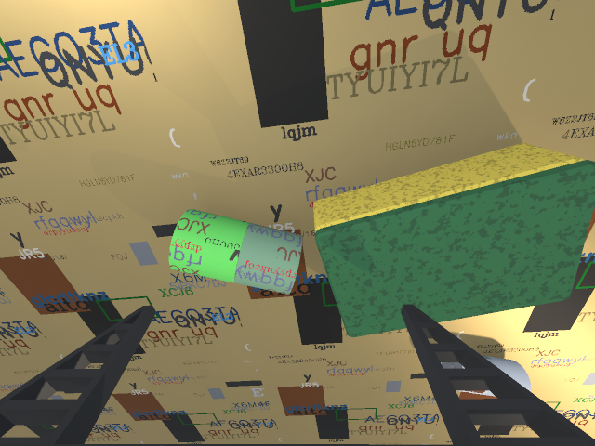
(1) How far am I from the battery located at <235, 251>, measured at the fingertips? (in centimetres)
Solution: 3.3 centimetres
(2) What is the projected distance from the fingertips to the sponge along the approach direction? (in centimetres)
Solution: 1.2 centimetres
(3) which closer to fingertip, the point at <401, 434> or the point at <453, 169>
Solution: The point at <453, 169>
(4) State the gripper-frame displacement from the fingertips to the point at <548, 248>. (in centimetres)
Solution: 11.3 centimetres right; 2.4 centimetres up; 1.1 centimetres forward
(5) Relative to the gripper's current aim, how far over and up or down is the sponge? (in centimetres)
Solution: 7.4 centimetres right; 2.9 centimetres up
